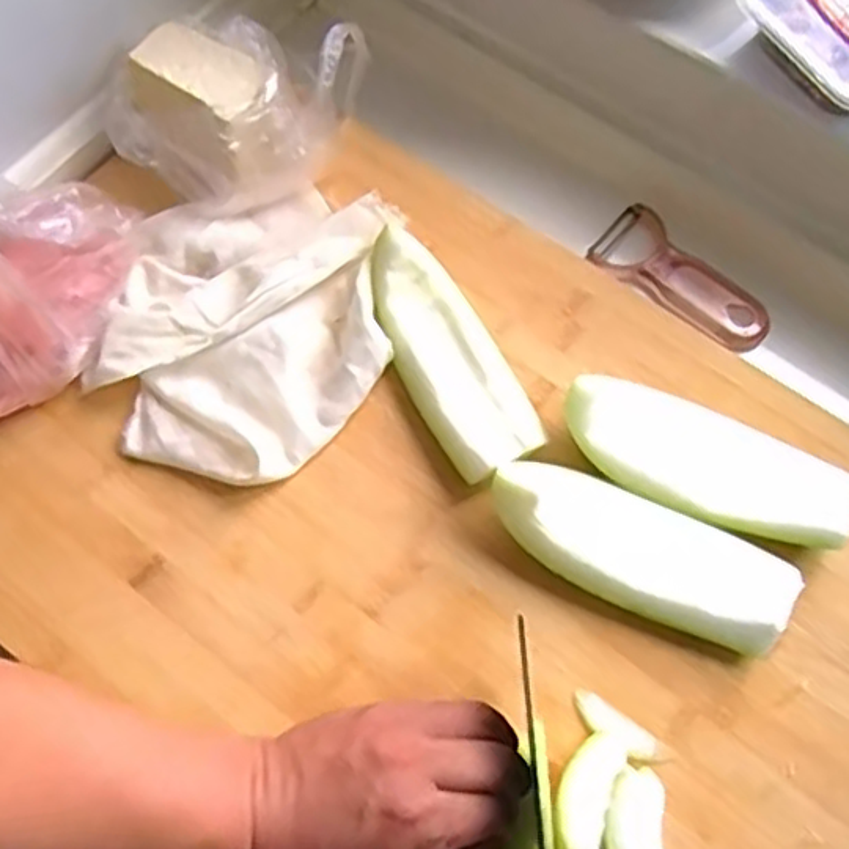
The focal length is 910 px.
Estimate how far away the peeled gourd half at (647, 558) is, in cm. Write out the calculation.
Edges: (491, 486), (792, 613)
True size ≈ 18.0 cm
Size in pixels = √((792 - 491)² + (613 - 486)²) = 327 px
Depth = focal length × true size / size in pixels = 910 × 18.0 / 327 = 50.1 cm
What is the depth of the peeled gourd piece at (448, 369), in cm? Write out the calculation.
Edges: (381, 232), (518, 459)
True size ≈ 15.9 cm
Size in pixels = √((518 - 381)² + (459 - 232)²) = 265 px
Depth = focal length × true size / size in pixels = 910 × 15.9 / 265 = 54.6 cm
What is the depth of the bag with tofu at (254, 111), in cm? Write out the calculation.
Edges: (106, 111), (349, 111)
True size ≈ 15.6 cm
Size in pixels = 349 - 106 = 243 px
Depth = focal length × true size / size in pixels = 910 × 15.6 / 243 = 58.4 cm
